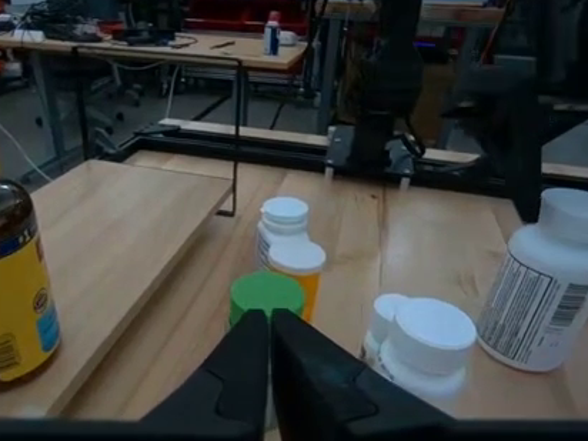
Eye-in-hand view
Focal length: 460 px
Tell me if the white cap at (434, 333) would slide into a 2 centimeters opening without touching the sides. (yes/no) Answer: No
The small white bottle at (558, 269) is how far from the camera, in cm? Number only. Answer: 30.9
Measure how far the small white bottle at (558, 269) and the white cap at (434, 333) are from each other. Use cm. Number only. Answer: 13.1
